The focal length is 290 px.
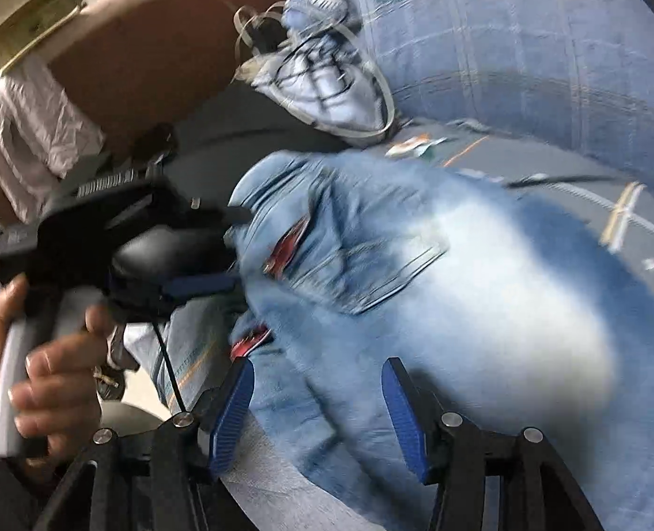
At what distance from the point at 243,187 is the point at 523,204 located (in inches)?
8.74

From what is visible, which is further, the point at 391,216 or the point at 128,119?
the point at 128,119

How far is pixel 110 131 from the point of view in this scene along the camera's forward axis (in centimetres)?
36.8

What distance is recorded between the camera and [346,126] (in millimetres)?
350

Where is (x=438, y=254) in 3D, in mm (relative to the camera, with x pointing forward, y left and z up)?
(154, -62, 7)

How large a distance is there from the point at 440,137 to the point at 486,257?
0.262m

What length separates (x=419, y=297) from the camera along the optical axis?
5.75 inches

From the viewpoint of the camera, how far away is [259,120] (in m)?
0.342

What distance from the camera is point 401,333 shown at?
5.54 inches

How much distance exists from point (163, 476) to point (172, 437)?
0.051 feet

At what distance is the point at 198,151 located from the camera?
312 millimetres

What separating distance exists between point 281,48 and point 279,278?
42.9 centimetres

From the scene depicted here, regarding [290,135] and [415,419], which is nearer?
[415,419]

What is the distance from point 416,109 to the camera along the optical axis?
37.2cm

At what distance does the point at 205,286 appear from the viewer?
20.2 centimetres

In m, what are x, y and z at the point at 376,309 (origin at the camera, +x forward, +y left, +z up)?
(0.151, -0.026, -0.023)

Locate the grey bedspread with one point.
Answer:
(596, 192)

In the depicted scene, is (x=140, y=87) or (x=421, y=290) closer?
(x=421, y=290)
